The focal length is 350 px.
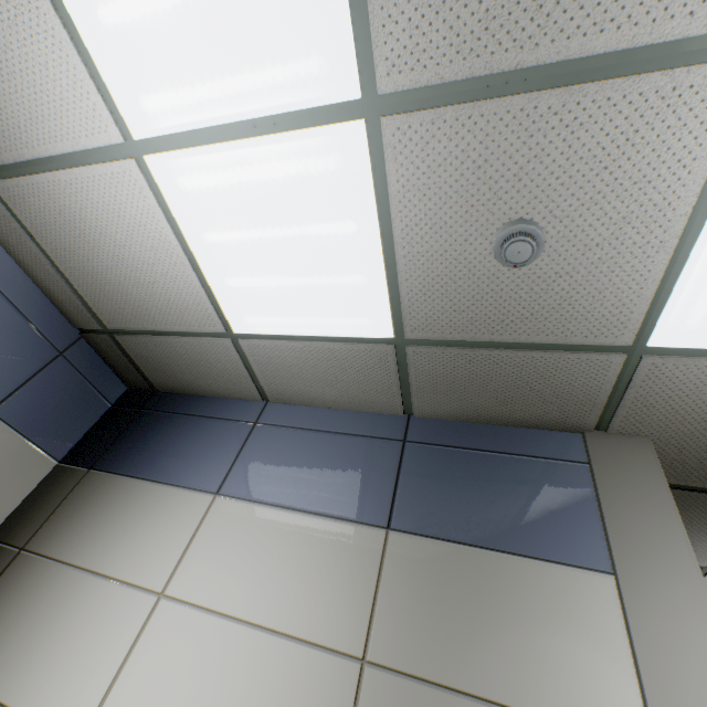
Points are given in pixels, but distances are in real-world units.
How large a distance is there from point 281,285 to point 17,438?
6.52 ft

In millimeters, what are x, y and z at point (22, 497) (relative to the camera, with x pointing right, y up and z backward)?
(-2091, -911, -2234)

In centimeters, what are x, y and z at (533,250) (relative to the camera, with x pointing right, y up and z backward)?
(62, 36, -123)

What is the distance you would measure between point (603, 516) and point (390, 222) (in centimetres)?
157

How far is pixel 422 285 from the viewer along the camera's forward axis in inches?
60.2

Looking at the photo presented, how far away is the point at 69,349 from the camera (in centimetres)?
246

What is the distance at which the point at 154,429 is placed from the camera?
249cm

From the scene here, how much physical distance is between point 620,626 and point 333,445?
4.76 ft

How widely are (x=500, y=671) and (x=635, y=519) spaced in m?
0.85

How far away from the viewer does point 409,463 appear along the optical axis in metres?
1.95

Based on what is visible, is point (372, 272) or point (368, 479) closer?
point (372, 272)

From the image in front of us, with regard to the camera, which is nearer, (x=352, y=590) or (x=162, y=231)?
(x=352, y=590)

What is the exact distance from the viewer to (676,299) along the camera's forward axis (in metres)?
1.30

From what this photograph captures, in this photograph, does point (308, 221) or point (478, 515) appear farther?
point (478, 515)

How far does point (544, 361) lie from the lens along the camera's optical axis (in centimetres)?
164

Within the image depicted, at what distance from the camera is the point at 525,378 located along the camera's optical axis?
174cm

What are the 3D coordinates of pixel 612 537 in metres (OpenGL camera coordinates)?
(1.10, -0.78, -1.50)

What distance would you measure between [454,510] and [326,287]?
4.08 ft

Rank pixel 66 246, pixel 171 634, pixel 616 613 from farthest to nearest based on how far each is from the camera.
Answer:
pixel 66 246, pixel 171 634, pixel 616 613

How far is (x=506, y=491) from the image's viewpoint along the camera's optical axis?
175 centimetres

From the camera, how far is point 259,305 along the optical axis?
187cm

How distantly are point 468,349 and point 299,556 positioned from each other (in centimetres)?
128

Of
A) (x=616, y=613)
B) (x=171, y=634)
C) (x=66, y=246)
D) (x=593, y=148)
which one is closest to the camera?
(x=593, y=148)
